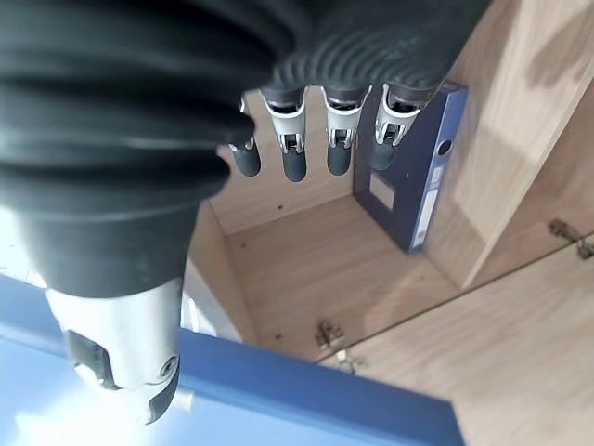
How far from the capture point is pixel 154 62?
0.042 m

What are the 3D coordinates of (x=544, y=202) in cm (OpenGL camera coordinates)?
(57.4, 7.5, -64.3)

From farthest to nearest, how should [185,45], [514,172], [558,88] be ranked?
[514,172], [558,88], [185,45]

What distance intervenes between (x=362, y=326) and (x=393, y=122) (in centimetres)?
42.5

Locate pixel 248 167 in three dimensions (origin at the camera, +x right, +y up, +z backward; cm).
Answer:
(-2.0, 3.9, -16.7)

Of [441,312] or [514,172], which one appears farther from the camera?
[441,312]

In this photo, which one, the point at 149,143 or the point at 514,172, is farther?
the point at 514,172

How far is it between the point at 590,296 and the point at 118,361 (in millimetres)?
762

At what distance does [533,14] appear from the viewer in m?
0.299

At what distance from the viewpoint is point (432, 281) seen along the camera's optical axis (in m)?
0.544

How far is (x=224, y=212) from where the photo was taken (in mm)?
631

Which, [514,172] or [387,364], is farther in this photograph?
[387,364]

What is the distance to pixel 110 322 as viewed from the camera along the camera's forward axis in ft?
0.210

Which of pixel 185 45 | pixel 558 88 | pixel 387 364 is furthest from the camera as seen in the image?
pixel 387 364

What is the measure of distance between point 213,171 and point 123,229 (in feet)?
0.066

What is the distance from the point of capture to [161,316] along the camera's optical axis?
0.233 feet

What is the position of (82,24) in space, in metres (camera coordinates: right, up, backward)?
(-0.025, 0.026, -0.036)

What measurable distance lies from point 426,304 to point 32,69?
22.62 inches

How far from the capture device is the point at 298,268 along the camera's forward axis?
576mm

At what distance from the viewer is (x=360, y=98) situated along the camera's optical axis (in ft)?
0.433

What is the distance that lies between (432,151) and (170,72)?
19.11 inches

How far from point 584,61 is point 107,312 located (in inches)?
17.02

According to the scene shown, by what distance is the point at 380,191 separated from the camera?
60.5 centimetres
